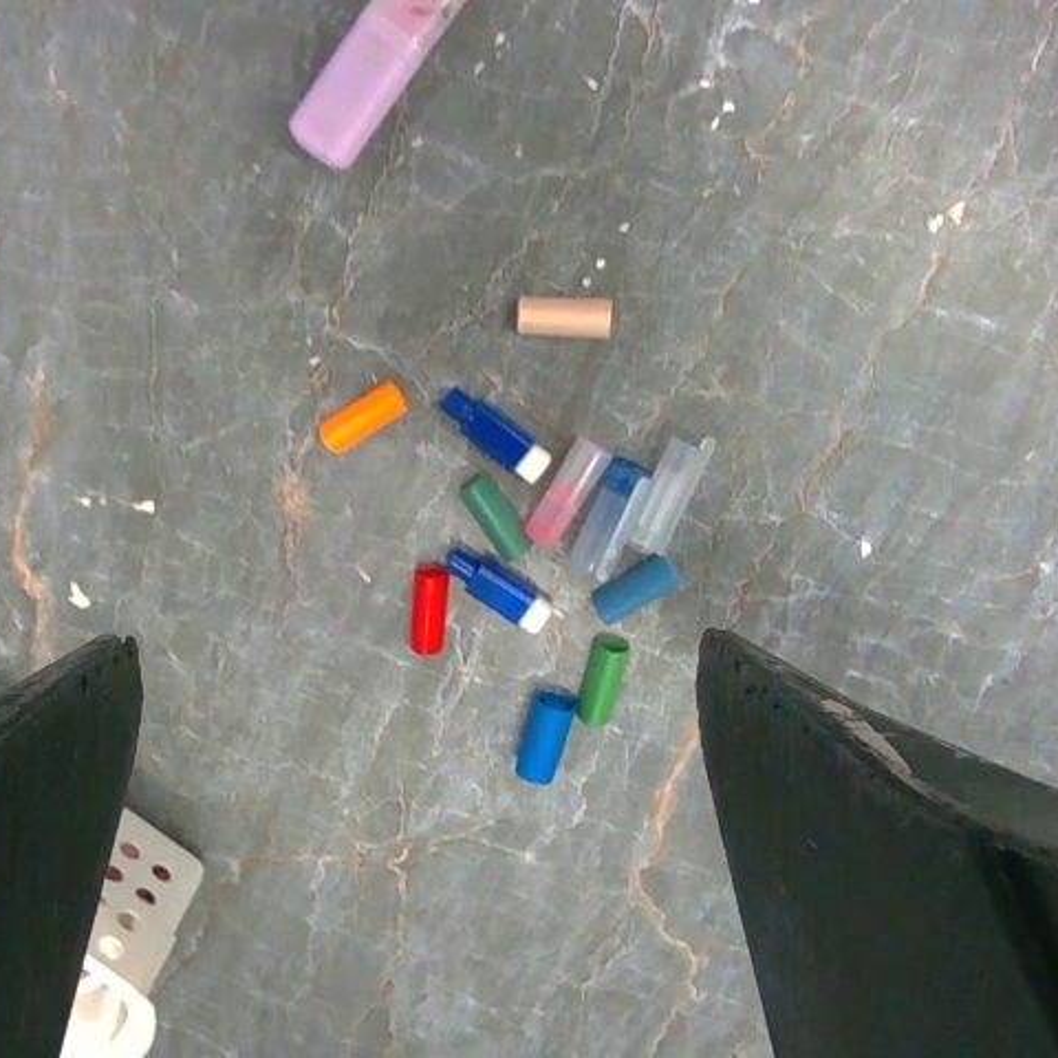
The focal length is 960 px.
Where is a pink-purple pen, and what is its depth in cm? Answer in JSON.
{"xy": [389, 54], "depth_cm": 29.2}
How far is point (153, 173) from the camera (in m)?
0.33
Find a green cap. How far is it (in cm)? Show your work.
Location: (602, 677)
Endpoints: (591, 726), (613, 636)
Size in the image = √((613 - 591)² + (726 - 636)²) = 93 px
True size ≈ 3.3 cm
Distance = focal length · true size / size in the image = 960 · 3.3 / 93 = 34.1 cm
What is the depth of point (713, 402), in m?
0.32
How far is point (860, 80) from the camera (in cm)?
29.1
